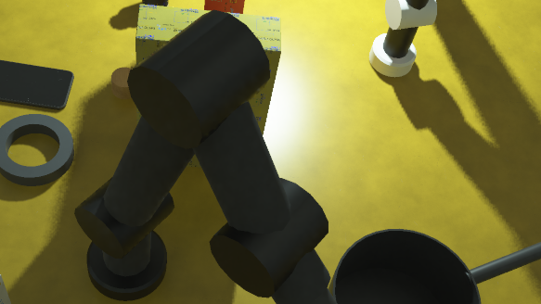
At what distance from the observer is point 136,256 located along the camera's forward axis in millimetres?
1011

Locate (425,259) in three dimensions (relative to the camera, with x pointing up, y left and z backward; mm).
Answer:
(-152, -220, -1093)

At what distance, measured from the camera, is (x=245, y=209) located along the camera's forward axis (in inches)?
28.03

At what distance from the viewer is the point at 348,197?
47.66 inches

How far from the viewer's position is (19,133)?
1.185 meters

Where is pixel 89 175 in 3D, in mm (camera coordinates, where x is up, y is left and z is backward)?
(-36, 269, -1172)

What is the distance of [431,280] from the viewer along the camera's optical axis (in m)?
1.114

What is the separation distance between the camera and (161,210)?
956mm

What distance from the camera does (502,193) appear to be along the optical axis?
1.256 meters

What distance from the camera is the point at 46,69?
4.141ft

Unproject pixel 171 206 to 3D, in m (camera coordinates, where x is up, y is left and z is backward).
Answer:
(-0.068, 0.123, -0.970)

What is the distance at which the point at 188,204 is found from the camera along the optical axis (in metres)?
1.166
